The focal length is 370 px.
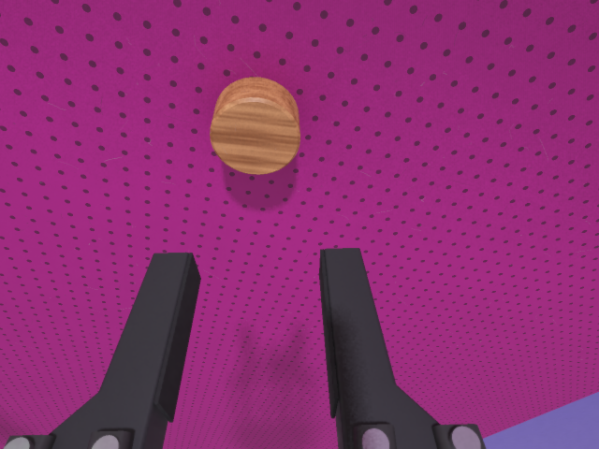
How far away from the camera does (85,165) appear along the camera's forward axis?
7.65 inches

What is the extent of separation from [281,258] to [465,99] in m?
0.149

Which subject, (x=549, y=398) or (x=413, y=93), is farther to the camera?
(x=549, y=398)

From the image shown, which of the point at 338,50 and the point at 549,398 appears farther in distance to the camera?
the point at 549,398

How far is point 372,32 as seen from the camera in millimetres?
152

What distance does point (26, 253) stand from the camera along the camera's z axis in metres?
0.246

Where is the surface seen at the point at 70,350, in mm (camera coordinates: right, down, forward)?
(-222, 122, 353)

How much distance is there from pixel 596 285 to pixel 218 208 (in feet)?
0.995

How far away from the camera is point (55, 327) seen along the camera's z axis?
32.0cm

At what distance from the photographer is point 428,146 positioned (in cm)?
19.4

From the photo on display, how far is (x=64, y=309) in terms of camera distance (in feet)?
0.978

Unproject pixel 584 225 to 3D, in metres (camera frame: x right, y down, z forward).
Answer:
(0.187, 0.001, 0.245)

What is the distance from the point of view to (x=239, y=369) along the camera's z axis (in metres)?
0.399

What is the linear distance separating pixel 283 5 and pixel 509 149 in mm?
138

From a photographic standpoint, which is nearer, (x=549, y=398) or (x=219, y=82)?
(x=219, y=82)

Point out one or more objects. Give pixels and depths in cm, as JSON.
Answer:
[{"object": "cylinder", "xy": [255, 126], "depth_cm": 15.8}]

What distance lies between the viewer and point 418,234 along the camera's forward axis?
24.6cm

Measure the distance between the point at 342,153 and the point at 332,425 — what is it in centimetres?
50.8
